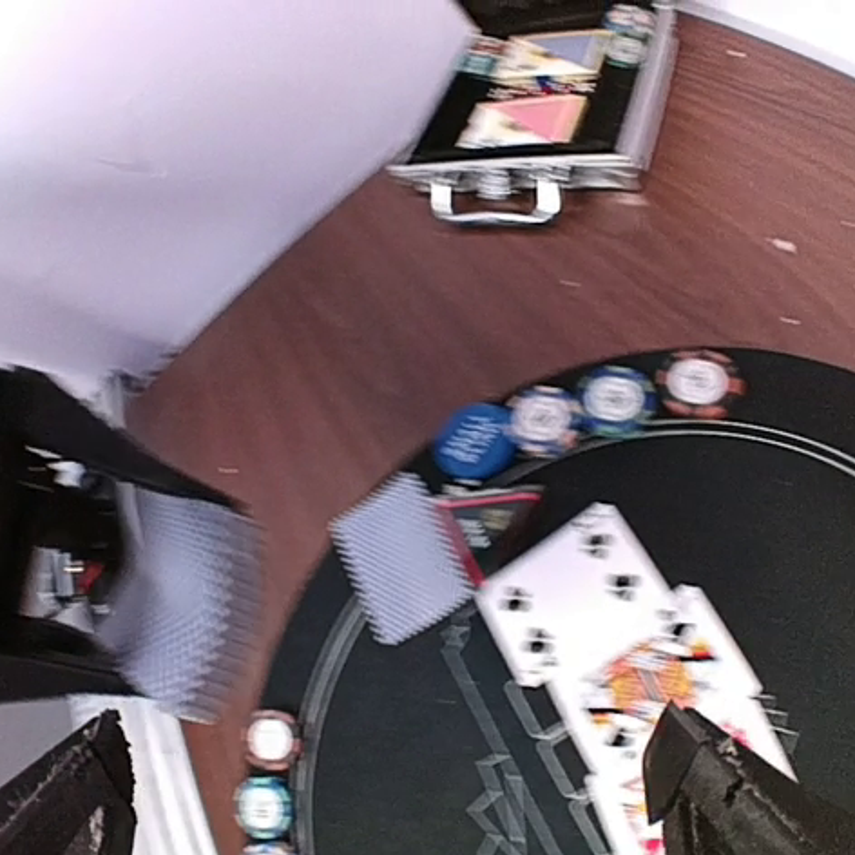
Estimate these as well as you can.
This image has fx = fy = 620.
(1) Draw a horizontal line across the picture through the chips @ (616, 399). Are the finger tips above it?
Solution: No
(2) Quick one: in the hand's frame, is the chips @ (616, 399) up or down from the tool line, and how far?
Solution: Down by 2.5 cm
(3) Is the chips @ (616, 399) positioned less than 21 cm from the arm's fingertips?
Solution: No
